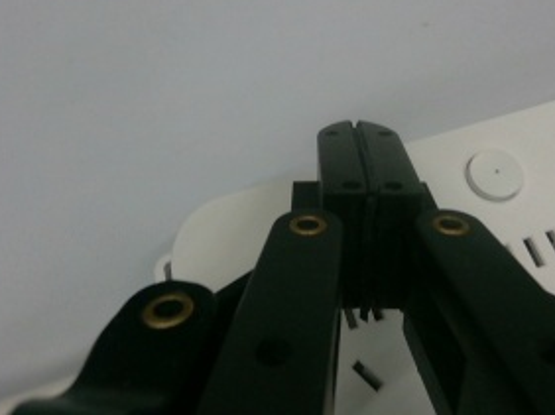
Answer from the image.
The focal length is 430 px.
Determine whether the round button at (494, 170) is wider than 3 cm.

Nope

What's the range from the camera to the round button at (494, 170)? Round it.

Approximately 12 cm.

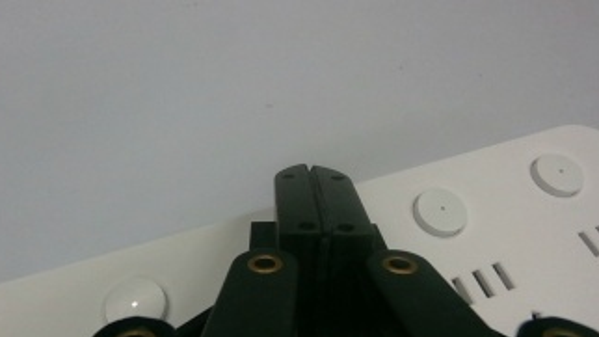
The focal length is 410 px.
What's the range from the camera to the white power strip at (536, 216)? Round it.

Approximately 12 cm.

